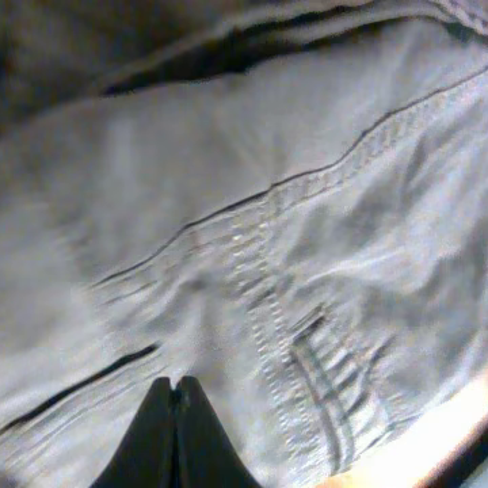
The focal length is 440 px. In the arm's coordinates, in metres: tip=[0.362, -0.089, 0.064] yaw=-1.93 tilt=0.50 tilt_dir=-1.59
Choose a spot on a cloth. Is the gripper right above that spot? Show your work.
Cloth: at (225, 202)
Where the gripper would land: (132, 347)
Offset right in the image: about 0.023 m
Offset up in the image: about 0.039 m
Image right, in the arm's axes = (cos(yaw), sin(yaw)) = (cos(-1.93), sin(-1.93)) = (-0.352, -0.936)
Image up, in the arm's axes = (-sin(yaw), cos(yaw)) = (0.936, -0.352)
Move = offset right * image right + offset up * image up = 0.023 * (-0.352, -0.936) + 0.039 * (0.936, -0.352) = (0.028, -0.035) m
New position = tip + move = (0.362, -0.089) + (0.028, -0.035) = (0.390, -0.124) m
Distance to move = sqrt(0.028^2 + (-0.035)^2) = 0.045 m
Lined up (within 0.02 m)? 0.045 >= 0.02, so no
